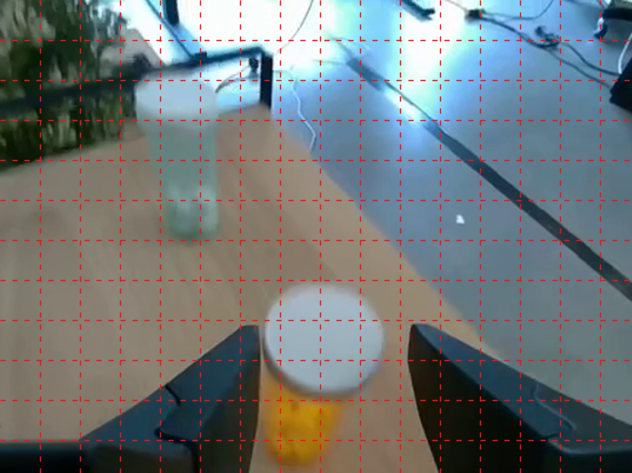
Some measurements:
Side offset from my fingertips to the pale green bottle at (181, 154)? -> Roughly 51mm left for the pale green bottle at (181, 154).
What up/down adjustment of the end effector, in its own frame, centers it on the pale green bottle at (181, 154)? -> Just 33mm up.
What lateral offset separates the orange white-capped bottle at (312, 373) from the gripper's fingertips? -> Should be 8mm left.
